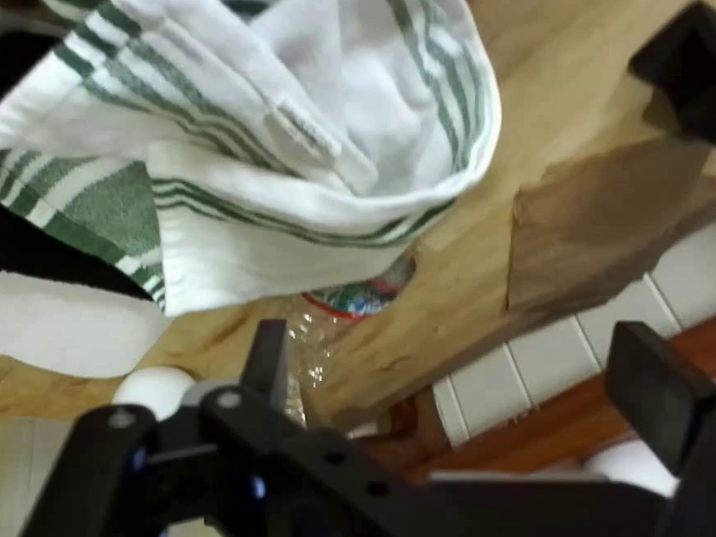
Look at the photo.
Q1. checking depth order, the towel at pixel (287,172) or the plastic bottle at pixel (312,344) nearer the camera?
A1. the towel

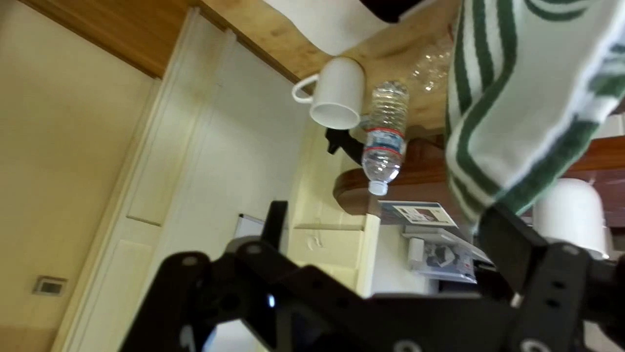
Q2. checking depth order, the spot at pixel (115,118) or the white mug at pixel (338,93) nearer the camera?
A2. the white mug at pixel (338,93)

